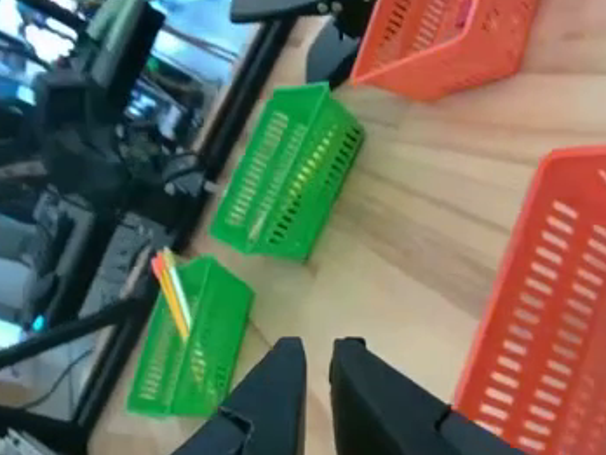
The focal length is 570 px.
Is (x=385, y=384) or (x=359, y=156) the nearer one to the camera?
(x=385, y=384)

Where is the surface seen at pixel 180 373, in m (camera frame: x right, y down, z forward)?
(-0.106, 0.126, 0.474)

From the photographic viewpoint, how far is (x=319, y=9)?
20.05 inches

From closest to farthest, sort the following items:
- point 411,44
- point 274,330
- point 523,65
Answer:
point 523,65 → point 411,44 → point 274,330

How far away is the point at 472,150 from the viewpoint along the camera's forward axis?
37.5cm

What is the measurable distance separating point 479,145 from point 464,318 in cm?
11.7

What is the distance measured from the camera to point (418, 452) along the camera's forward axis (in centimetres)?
6.5

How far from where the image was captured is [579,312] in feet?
0.828

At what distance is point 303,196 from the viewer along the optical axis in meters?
0.469

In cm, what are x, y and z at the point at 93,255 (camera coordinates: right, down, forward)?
(-42.6, 5.7, 111.9)

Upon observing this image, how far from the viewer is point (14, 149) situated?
0.532 m

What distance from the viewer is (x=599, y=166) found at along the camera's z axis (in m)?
0.234

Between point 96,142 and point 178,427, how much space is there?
0.308 m

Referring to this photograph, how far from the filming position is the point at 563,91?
33.3 centimetres

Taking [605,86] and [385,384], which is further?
[605,86]

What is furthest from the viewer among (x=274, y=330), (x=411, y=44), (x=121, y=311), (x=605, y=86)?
(x=121, y=311)

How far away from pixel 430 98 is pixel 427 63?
57 mm

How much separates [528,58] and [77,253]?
0.956 metres

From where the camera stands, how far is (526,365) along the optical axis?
0.792 feet

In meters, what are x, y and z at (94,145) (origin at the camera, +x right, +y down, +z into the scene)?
(-0.217, -0.085, 0.582)

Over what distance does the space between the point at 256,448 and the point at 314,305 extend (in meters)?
0.390

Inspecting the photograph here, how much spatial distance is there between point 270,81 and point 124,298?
350mm
